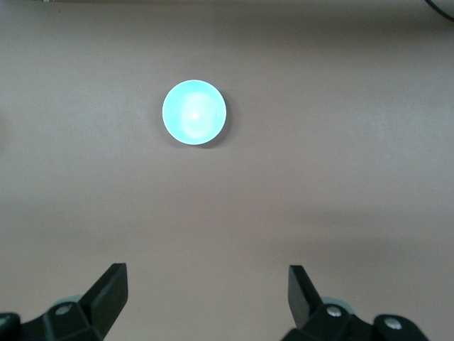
Do you know how wide the light blue bowl is (centimeters)?
Answer: Something like 12.2 centimeters.
What's the z-distance of the light blue bowl from the camera (centimeters)?
Answer: The depth is 55.2 centimeters.
